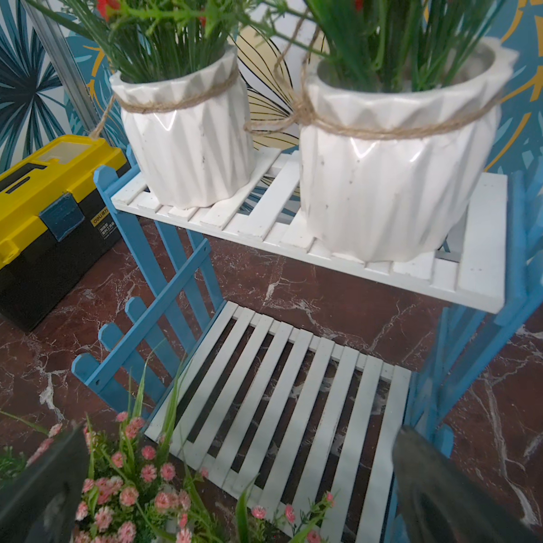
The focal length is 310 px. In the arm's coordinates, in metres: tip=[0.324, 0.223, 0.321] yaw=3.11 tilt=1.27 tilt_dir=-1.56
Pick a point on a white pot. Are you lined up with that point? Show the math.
White pot: pixel (385, 195)
Spot straight below the gripper: below the picture
Offset right in the picture ≈ 0.068 m
Offset up in the picture ≈ 0.087 m
Picture right, in the arm's axes = (cos(yaw), sin(yaw)) = (cos(3.11), sin(3.11)) = (-1.000, 0.032)
Picture up, in the arm's axes = (-sin(yaw), cos(yaw)) = (-0.032, -1.000)
Move = offset right × picture right + offset up × picture up = 0.068 × (-1.000, 0.032) + 0.087 × (-0.032, -1.000) = (-0.071, -0.085) m
New position = tip + move = (0.324, 0.223) + (-0.071, -0.085) = (0.253, 0.138) m
Length of the move = √((-0.071)² + (-0.085)²) = 0.111 m
Lined up (within 0.02 m)? 0.111 ≥ 0.02, so no
